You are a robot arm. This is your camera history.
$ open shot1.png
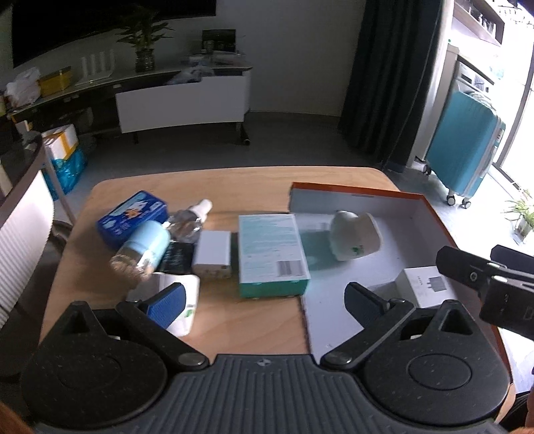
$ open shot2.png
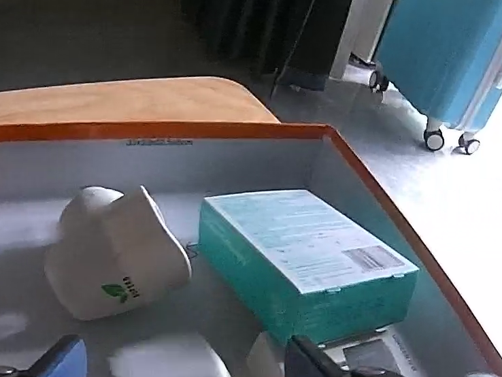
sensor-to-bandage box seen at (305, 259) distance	21 cm
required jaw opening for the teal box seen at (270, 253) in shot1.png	7 cm
